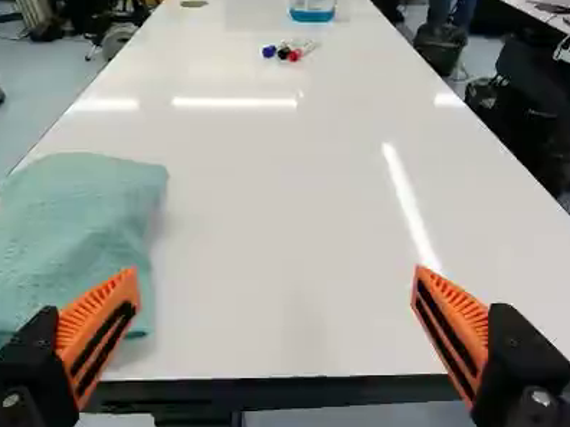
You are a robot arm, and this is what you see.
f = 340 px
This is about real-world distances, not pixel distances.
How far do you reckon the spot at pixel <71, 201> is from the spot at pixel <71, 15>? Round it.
Approx. 144 inches.
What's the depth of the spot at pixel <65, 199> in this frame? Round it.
Approx. 12 inches.
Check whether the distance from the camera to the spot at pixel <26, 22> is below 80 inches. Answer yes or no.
No.
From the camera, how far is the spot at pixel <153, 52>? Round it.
Approx. 26 inches.
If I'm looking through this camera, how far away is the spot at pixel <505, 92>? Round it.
Approx. 52 inches.
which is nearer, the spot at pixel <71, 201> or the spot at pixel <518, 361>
The spot at pixel <518, 361>.
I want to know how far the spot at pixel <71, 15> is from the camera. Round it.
Approx. 116 inches.
